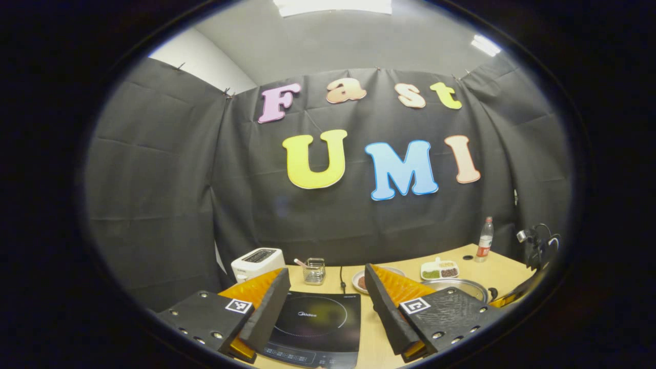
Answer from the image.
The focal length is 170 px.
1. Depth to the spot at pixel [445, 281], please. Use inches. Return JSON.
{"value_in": 13.9}
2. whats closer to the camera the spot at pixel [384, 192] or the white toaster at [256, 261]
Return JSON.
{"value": "white toaster at [256, 261]"}
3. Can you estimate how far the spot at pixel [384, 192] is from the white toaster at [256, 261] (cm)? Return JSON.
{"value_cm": 67.6}
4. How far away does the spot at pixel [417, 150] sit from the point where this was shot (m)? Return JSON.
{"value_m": 0.768}
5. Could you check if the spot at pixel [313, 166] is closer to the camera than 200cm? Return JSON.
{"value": true}
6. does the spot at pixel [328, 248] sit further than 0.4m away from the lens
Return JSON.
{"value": true}
